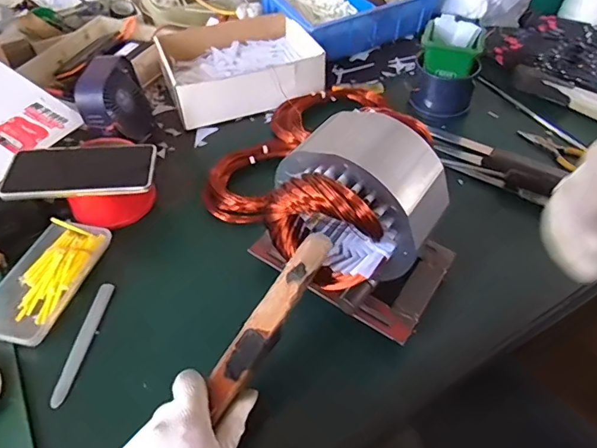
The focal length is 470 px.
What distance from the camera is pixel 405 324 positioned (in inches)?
18.78

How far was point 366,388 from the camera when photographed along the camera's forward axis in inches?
20.02

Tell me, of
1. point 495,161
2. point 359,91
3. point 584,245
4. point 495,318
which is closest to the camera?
point 584,245

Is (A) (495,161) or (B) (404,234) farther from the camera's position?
(A) (495,161)

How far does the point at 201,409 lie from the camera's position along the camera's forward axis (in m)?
0.382

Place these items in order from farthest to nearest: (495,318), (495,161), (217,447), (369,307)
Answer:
1. (495,161)
2. (495,318)
3. (369,307)
4. (217,447)

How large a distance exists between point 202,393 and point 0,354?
238 millimetres

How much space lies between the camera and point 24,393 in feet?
1.534

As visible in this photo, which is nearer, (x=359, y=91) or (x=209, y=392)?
(x=209, y=392)

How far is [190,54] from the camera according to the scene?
0.815 meters

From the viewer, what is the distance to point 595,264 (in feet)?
0.787

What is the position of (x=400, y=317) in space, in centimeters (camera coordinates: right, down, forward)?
(10.4, 9.4, 48.0)

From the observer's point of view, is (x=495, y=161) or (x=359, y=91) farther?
(x=359, y=91)

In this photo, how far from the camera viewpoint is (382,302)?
487 millimetres

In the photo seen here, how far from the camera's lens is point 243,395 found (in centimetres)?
41.4

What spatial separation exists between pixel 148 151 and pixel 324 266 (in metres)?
0.279

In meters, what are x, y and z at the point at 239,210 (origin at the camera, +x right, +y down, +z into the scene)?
(-0.075, -0.019, 0.607)

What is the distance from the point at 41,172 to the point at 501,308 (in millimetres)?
583

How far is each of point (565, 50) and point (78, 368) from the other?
89.6 cm

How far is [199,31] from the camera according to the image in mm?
810

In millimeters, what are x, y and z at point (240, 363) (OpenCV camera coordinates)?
(-49, 117, 409)

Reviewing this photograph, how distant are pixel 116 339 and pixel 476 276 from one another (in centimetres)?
43.6

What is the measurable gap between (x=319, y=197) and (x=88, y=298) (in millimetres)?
312
